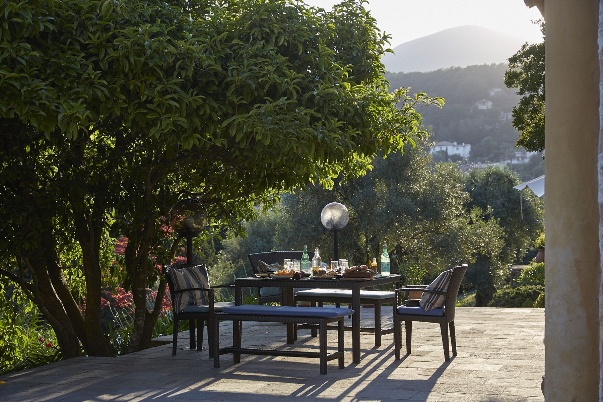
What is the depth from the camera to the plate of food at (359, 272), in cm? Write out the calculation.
Edge pixels: (342, 273), (375, 273)
Real span across the line of sight ≈ 28.1 cm
Apparent span = 375 - 342 = 33 px
Focal length ≈ 610 px
Depth = focal length × real span / apparent span = 610 × 28.1 / 33 = 519.4 cm
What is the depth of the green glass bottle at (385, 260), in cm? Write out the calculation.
Edge pixels: (384, 240), (385, 276)
Real span across the line of sight ≈ 34.4 cm
Apparent span = √((385 - 384)² + (276 - 240)²) = 36 px
Depth = focal length × real span / apparent span = 610 × 34.4 / 36 = 582.9 cm
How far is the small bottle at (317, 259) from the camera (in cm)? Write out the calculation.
Edge pixels: (316, 247), (316, 275)
Real span across the line of sight ≈ 28.3 cm
Apparent span = 275 - 247 = 28 px
Depth = focal length × real span / apparent span = 610 × 28.3 / 28 = 616.5 cm
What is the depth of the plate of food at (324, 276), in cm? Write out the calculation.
Edge pixels: (312, 279), (336, 272)
Real span across the line of sight ≈ 22.5 cm
Apparent span = √((336 - 312)² + (279 - 272)²) = 25 px
Depth = focal length × real span / apparent span = 610 × 22.5 / 25 = 549.0 cm
